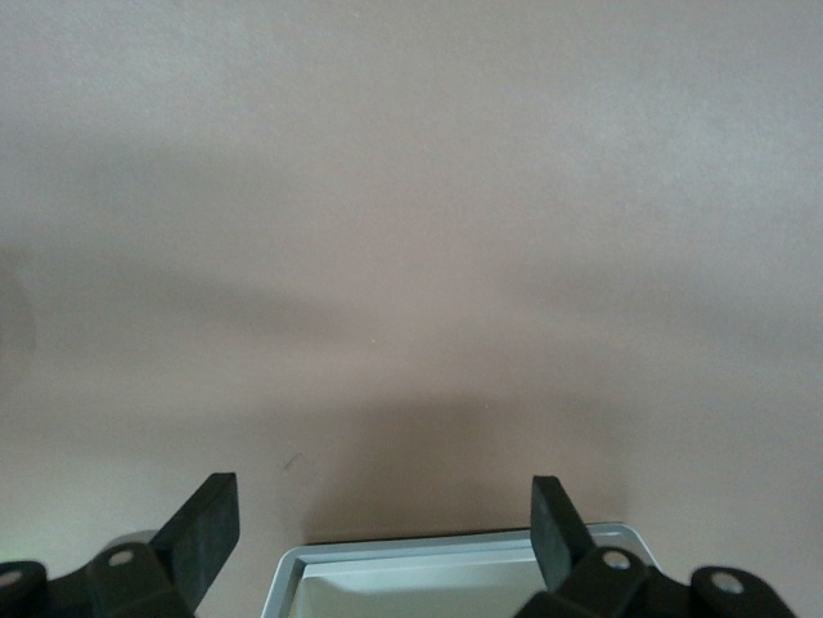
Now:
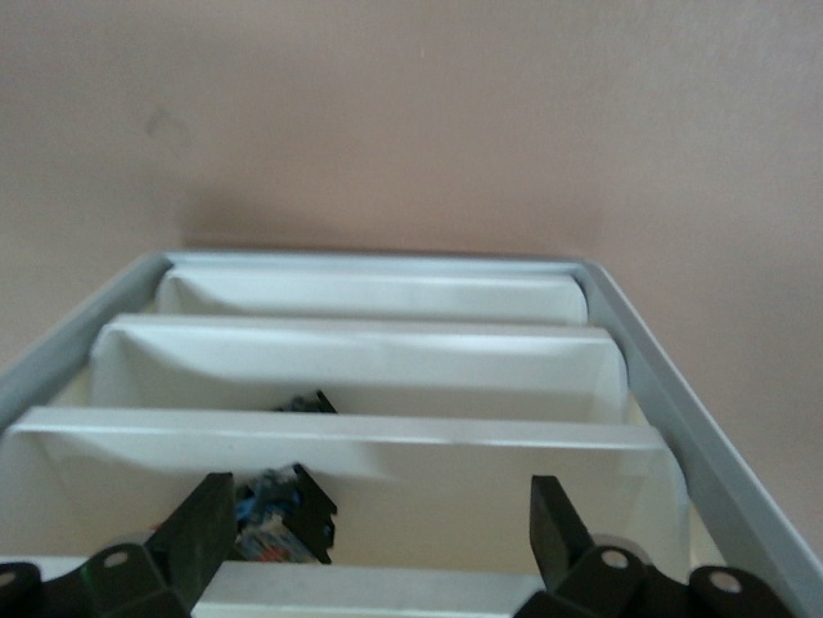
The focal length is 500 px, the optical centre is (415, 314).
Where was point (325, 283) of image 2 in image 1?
[424, 569]
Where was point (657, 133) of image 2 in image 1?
[659, 436]
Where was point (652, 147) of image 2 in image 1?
[657, 445]
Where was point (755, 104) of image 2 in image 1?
[724, 413]
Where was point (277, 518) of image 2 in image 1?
out of view
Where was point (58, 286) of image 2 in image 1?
hidden
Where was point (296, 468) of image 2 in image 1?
out of view
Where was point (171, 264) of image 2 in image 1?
[304, 567]
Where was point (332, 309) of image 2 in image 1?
[430, 587]
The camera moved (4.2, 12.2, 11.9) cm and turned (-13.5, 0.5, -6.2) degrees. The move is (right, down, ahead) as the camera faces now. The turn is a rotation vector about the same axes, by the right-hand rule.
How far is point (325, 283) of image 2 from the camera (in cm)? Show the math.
Match in image 1: (424, 569)
Lens distortion: small
With the camera's turn undone = (424, 569) rotated by (13.5, -0.5, 6.2) degrees = (400, 434)
Disparity in y = 434 − 283 = 151 px
Pixels from centre = 434 − 314 = 120 px
Depth = (focal length × move down − pixels from centre × move ahead) ÷ disparity = (500 × 12.2 − 120 × 11.9) ÷ 151 = (6100 − 1428) ÷ 151 = 4672 ÷ 151 = 30.9 cm
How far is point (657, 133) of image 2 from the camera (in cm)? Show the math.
Match in image 1: (659, 436)
Lens distortion: small
With the camera's turn undone = (659, 436) rotated by (13.5, -0.5, 6.2) degrees = (638, 340)
Disparity in y = 340 − 133 = 207 px
Pixels from centre = 340 − 314 = 26 px
Depth = (focal length × move down − pixels from centre × move ahead) ÷ disparity = (500 × 12.2 − 26 × 11.9) ÷ 207 = (6100 − 309.4) ÷ 207 = 5790.6 ÷ 207 = 28.0 cm
